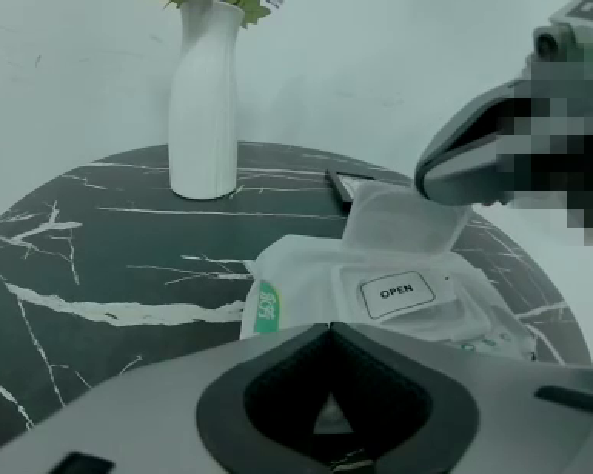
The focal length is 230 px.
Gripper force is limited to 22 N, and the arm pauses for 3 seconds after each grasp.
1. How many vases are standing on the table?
There is one vase on the table.
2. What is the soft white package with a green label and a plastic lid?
It is a pack of wet wipes.
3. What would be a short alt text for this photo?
Robot grippers at a pack of wipes on a dark round table
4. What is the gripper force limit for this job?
The gripper force limit is 22 N.
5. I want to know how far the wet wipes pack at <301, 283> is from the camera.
About 14.0cm
